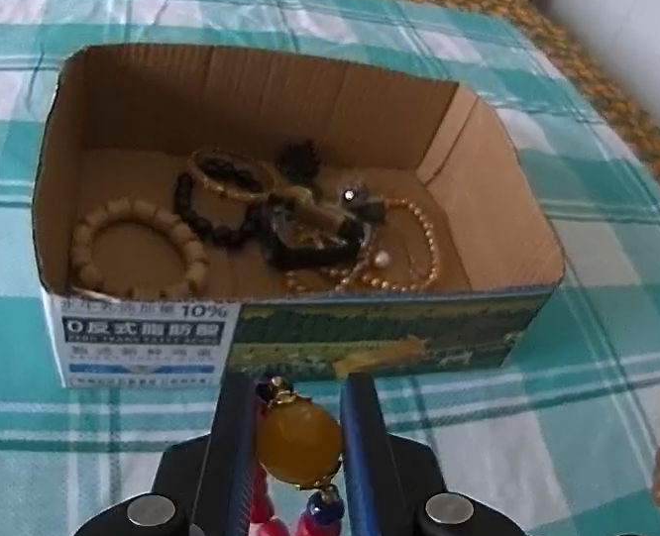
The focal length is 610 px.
Does the point at (76,155) or the point at (601,318) sit farther from the camera?
the point at (601,318)
Give me the depth of the point at (81,429).
approx. 289 millimetres
depth of the point at (235,197)
approx. 403 millimetres
the camera and the point at (149,293) less than 200 millimetres apart? Write 1 for yes and 0 for no.
0
I need the actual distance from the point at (28,29) to the point at (235,197), not the on-screen one.
approx. 324 millimetres
